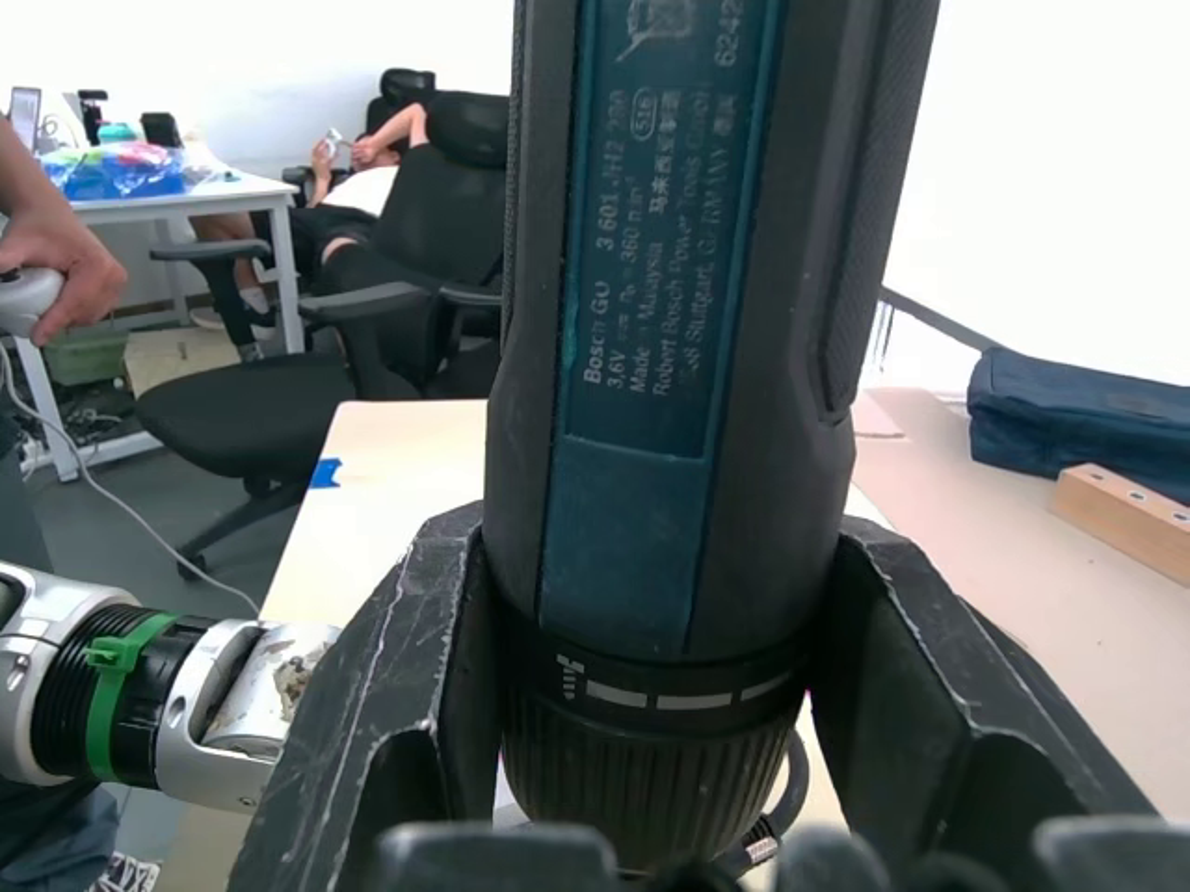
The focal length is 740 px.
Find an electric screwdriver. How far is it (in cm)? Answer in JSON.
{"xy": [696, 251], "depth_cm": 5.8}
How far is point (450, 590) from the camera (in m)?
0.07
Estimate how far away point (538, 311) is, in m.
0.06
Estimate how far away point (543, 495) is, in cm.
6.7
